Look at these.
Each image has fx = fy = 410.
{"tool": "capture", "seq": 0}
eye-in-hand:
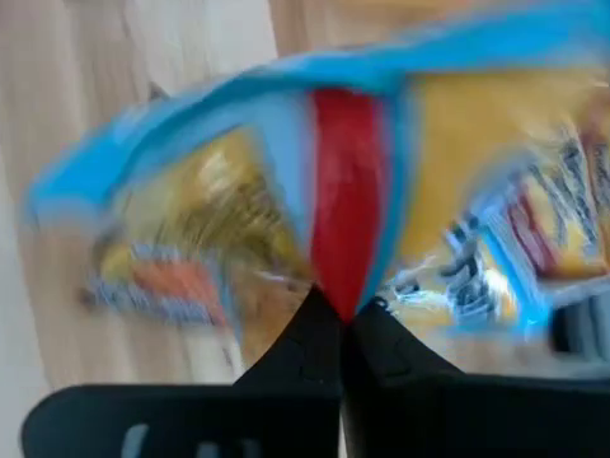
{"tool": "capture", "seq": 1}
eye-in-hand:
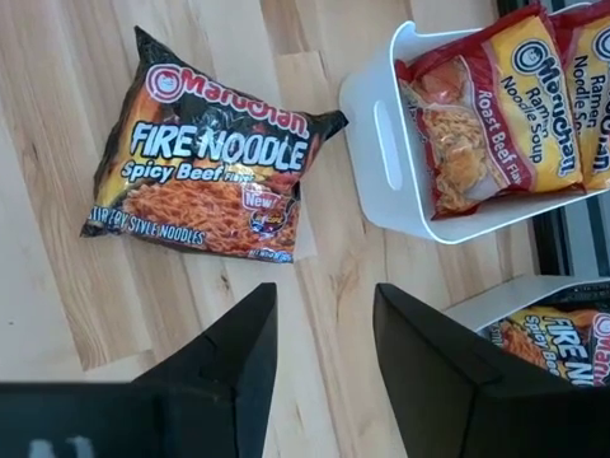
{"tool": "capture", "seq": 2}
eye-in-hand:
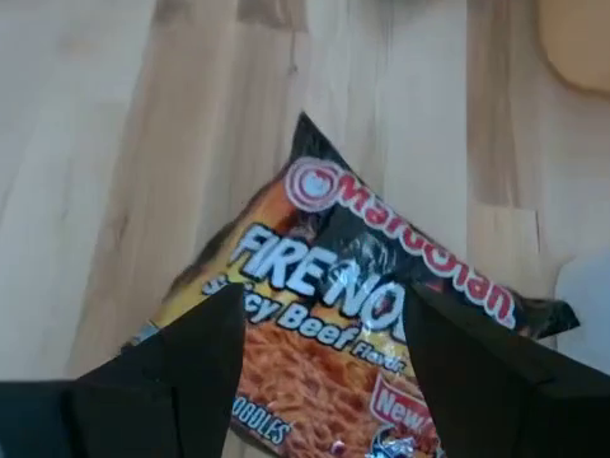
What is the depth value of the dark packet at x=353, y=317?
The camera is 0.141 m from the dark packet at x=353, y=317.
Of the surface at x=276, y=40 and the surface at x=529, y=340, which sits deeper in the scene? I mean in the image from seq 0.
The surface at x=529, y=340 is farther.
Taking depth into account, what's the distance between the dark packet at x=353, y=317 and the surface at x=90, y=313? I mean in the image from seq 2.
About 0.116 m apart.
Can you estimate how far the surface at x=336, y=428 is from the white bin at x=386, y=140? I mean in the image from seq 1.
Roughly 0.225 m.
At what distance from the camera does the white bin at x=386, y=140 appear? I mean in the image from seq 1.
Estimated at 0.271 m.
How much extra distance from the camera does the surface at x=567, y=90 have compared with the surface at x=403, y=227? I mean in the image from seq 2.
It's 0.088 m farther away.
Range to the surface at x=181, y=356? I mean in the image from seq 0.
0.253 m, roughly.
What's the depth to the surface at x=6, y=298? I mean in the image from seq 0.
It's roughly 0.216 m from the lens.
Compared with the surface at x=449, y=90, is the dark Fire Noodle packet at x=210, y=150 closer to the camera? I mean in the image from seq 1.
Yep.
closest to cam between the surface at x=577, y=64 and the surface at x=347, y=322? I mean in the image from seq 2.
That's the surface at x=347, y=322.
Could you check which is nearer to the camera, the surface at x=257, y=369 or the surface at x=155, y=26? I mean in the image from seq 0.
The surface at x=257, y=369 is the nearer one.
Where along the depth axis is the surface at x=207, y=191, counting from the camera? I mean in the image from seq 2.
Somewhere near 0.197 m.
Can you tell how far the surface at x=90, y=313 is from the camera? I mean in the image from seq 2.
It's roughly 0.176 m from the lens.
